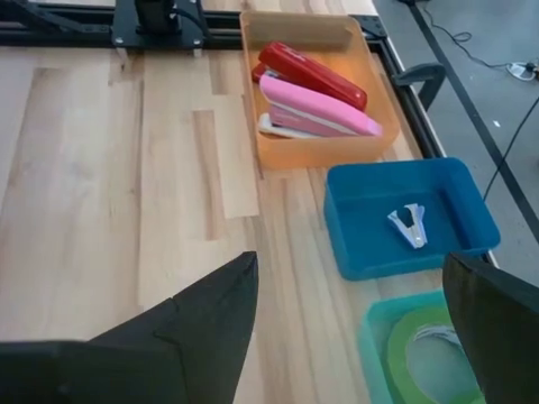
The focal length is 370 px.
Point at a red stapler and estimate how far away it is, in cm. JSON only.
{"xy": [297, 69], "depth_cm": 51.2}
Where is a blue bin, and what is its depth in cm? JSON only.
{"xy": [370, 189], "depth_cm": 47.0}
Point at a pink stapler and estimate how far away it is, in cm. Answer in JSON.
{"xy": [309, 112], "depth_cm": 46.6}
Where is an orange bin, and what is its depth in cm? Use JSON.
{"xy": [325, 37], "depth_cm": 59.5}
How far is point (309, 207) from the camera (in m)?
0.47
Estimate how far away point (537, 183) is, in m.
1.75
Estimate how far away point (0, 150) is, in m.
0.42
